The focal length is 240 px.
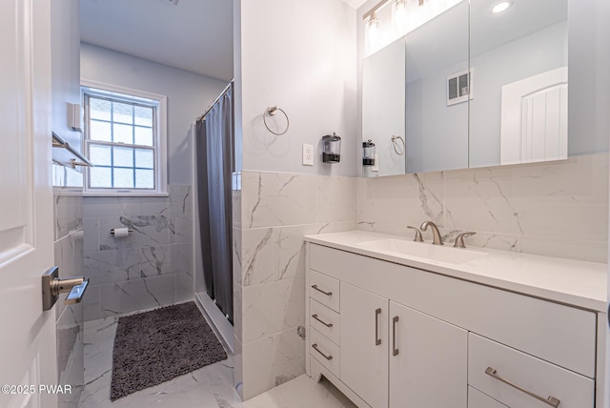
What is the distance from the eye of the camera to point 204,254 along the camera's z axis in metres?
2.57

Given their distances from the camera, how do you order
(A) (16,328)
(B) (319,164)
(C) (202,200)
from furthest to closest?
(C) (202,200) → (B) (319,164) → (A) (16,328)

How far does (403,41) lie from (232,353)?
2392 mm

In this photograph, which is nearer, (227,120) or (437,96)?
(437,96)

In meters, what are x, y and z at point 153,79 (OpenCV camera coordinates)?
(-1.59, -1.31, 2.57)

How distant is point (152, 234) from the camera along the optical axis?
8.39 ft

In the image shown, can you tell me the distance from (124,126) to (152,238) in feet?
3.97

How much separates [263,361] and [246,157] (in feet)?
3.85

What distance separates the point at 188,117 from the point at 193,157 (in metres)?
0.45

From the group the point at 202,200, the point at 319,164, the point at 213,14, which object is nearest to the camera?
the point at 319,164

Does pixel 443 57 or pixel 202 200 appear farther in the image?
pixel 202 200

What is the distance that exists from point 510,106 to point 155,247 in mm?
3041

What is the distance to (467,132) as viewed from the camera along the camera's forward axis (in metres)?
1.24

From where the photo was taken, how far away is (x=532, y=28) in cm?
104

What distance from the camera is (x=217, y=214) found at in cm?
220

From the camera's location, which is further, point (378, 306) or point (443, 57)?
point (443, 57)

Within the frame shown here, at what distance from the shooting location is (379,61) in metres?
1.65

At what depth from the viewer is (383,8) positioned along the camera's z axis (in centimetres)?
162

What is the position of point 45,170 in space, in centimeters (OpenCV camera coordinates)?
(-53, -7, 50)

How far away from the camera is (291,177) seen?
1.50m

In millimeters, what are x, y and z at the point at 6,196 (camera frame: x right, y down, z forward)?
(-420, -10, 343)

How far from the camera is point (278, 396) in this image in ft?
4.51

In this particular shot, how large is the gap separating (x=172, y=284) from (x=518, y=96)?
3.16 m
